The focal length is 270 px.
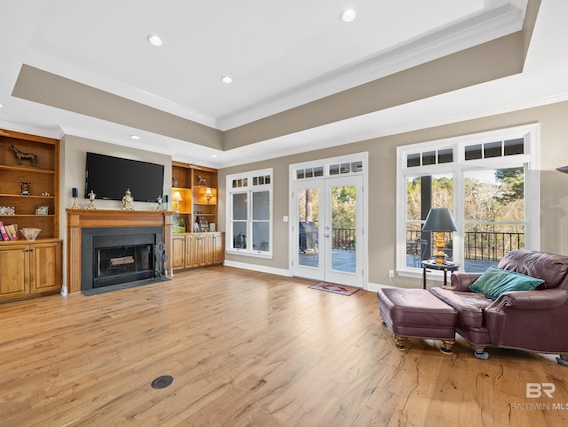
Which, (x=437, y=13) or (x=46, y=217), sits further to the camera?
(x=46, y=217)

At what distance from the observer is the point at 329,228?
17.9 feet

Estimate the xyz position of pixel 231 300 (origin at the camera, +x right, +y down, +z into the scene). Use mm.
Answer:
(-850, 1376, 4183)

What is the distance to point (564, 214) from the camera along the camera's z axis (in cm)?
344

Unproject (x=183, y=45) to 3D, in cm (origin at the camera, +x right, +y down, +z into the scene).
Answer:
(-128, -212, 330)

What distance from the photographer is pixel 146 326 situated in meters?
3.14

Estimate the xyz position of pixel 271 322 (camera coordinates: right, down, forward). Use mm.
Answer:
(-172, 1364, 3330)

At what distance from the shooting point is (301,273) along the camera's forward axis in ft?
19.1

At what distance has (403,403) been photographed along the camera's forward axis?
191 centimetres

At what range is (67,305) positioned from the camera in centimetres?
384

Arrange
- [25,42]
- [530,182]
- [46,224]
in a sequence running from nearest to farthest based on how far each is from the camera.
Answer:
[25,42], [530,182], [46,224]

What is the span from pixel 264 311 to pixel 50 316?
9.33 feet

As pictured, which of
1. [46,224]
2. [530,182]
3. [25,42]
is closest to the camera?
[25,42]

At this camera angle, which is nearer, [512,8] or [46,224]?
[512,8]

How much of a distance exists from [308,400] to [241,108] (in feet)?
15.9

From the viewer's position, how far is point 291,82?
4274mm

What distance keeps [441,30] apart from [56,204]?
21.1ft

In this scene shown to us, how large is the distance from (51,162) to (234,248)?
4295mm

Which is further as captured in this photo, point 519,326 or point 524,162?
point 524,162

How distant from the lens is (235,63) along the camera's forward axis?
3.71 meters

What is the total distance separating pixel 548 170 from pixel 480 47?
1.80 m

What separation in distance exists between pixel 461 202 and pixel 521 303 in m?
2.03

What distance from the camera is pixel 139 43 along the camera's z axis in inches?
127
